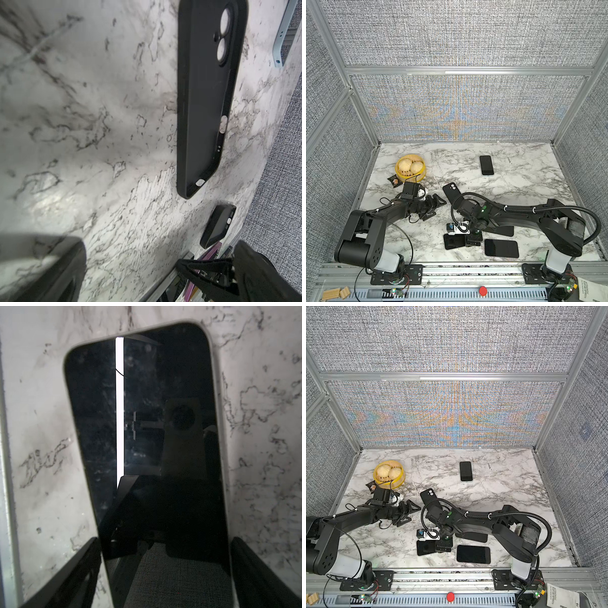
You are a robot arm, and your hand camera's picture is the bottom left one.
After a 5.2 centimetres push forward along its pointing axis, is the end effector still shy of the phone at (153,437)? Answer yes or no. No
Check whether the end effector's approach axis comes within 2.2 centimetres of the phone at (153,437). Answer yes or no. No
